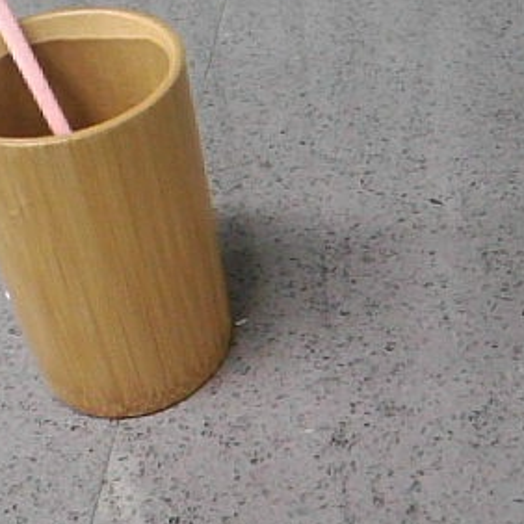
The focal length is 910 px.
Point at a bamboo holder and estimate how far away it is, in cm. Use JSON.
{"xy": [93, 218], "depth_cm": 28.3}
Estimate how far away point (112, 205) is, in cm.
28.2
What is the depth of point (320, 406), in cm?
34.0
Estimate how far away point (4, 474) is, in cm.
33.5
